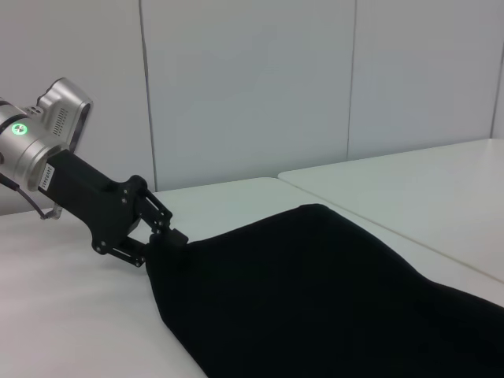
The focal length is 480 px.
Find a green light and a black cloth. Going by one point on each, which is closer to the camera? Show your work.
Green light: at (20, 129), depth ~ 48.8 cm
Black cloth: at (294, 294), depth ~ 44.3 cm
Comparison: 44.3 < 48.8
Closer to the camera: black cloth
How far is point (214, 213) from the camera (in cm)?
67.5
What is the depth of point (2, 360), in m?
0.369
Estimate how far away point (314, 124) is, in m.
0.907
